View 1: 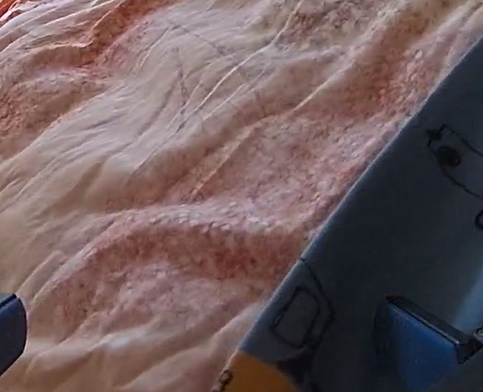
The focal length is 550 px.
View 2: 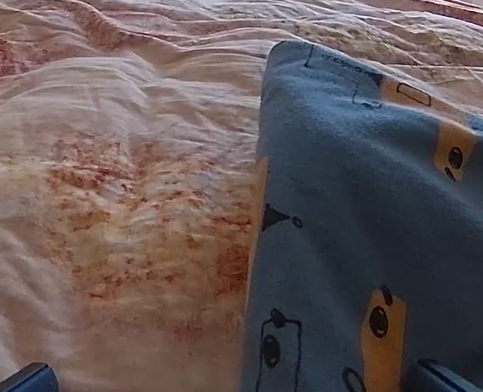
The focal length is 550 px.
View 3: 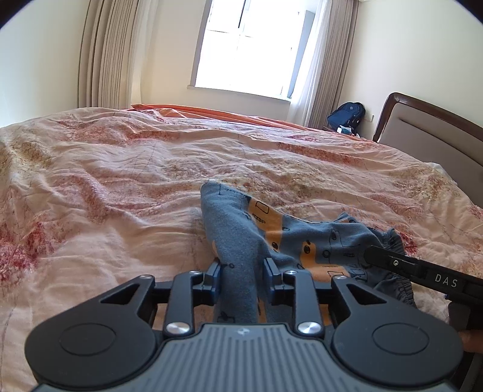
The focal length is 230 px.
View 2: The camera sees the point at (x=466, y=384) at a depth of 0.111 m.
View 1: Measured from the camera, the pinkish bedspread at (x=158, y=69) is 0.316 m away.
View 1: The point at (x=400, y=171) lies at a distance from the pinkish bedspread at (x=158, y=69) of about 0.192 m.
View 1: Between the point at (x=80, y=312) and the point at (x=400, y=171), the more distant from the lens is the point at (x=80, y=312).
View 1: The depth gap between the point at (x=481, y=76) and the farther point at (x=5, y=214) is 0.084 m.
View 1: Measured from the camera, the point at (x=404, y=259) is 0.155 m away.
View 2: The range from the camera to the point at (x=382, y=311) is 0.152 m.
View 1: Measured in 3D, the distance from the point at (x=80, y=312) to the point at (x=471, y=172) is 0.150 m.
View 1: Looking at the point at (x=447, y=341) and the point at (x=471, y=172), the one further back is the point at (x=471, y=172).
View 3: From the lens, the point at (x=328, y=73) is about 2.264 m away.
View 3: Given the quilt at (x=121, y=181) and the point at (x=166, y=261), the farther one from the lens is the quilt at (x=121, y=181).
